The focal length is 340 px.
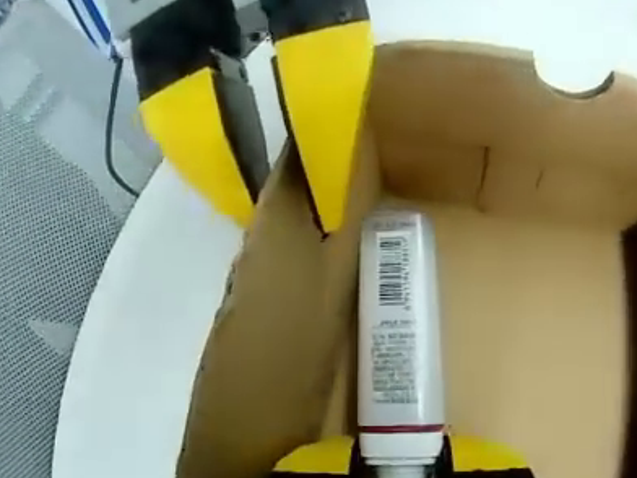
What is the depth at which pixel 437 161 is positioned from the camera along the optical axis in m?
0.140

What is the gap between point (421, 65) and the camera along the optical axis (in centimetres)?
10.4

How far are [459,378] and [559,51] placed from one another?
30.7 cm

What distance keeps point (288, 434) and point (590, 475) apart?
0.120 meters

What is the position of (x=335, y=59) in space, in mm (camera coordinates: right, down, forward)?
(2, -40, 68)

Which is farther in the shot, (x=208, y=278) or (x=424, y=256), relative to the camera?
(x=208, y=278)

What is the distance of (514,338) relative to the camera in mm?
118

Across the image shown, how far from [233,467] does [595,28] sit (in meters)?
0.494

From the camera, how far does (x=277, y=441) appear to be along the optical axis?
9.1cm

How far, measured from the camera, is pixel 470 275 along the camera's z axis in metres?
0.138

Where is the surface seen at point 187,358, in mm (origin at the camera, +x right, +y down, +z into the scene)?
(-72, 59, 164)

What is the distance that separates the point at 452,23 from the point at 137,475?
0.442 m

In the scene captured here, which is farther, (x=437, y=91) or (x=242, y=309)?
(x=437, y=91)

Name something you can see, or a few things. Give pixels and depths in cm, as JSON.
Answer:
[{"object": "white tube", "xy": [400, 317], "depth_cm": 10.9}, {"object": "white table", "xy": [153, 342], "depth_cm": 17.6}, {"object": "open cardboard shoe box", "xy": [559, 325], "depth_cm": 11.4}]

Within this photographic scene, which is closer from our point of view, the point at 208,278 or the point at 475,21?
the point at 208,278

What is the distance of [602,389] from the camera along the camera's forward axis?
0.307 ft

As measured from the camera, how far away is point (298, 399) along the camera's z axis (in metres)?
0.103

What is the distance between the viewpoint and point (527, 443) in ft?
0.311
